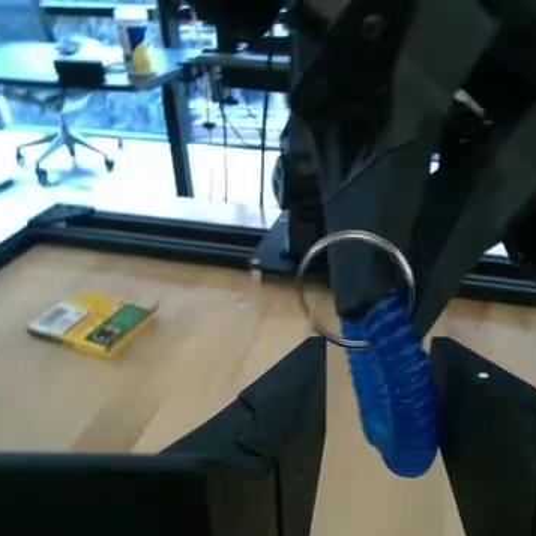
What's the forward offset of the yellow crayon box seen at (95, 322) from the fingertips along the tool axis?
roughly 34 centimetres

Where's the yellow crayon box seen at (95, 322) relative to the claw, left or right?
left

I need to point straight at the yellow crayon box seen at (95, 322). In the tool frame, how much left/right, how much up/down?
left: 25 centimetres; down: 15 centimetres

